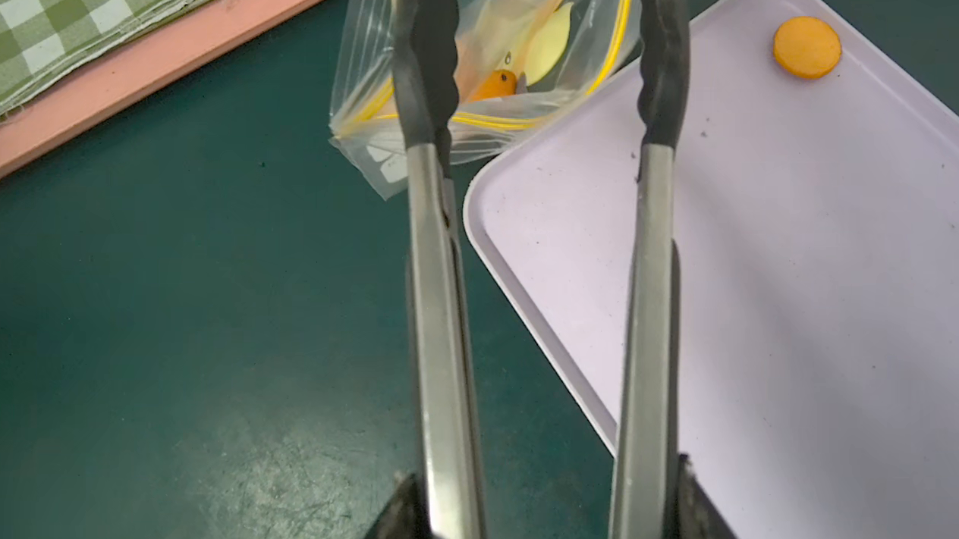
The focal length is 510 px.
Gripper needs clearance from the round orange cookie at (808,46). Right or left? Left
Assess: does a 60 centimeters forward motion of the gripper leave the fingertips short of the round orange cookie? No
